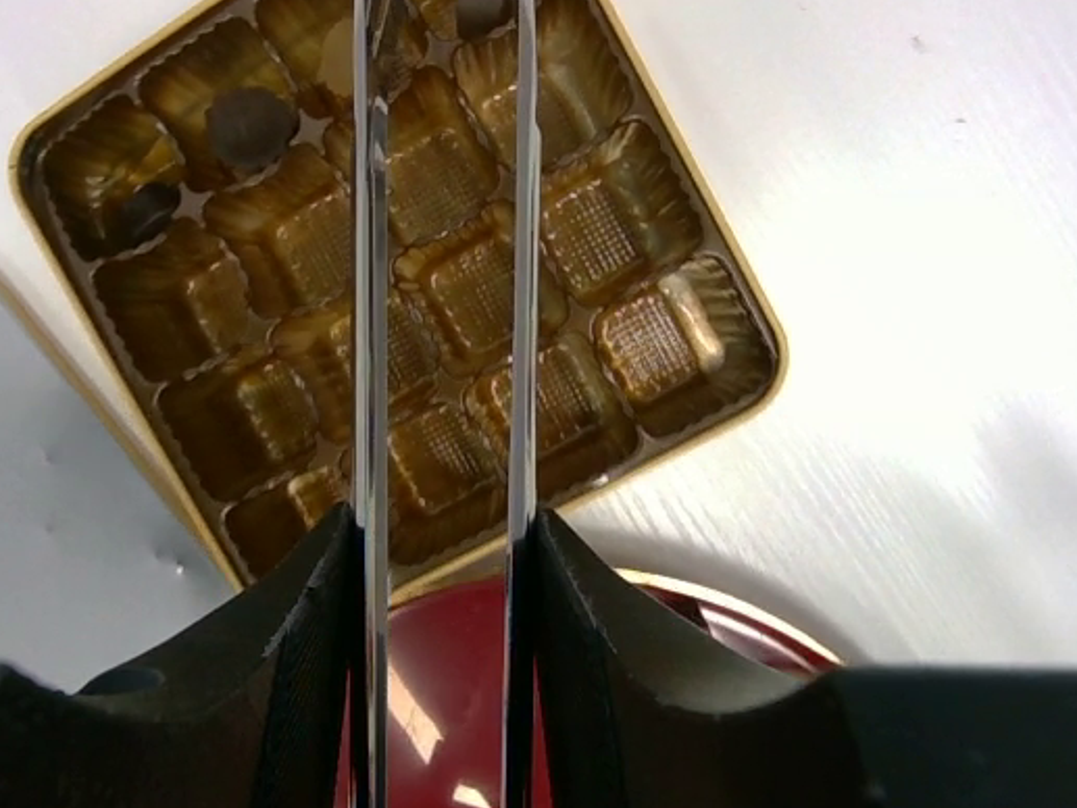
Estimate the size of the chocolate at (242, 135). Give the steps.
True span ≈ 2.7 cm
Endpoints: (224, 163), (272, 92)
Apparent span = sqrt((272 - 224)^2 + (163 - 92)^2) = 86 px
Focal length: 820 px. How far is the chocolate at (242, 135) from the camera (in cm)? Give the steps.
Distance = focal length * true span / apparent span = 820 * 2.7 / 86 = 25.7 cm
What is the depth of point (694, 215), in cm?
22.9
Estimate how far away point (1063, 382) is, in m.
0.27
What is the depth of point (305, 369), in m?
0.27
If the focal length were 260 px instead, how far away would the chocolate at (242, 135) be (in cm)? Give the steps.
Distance = focal length * true span / apparent span = 260 * 2.7 / 86 = 8.2 cm
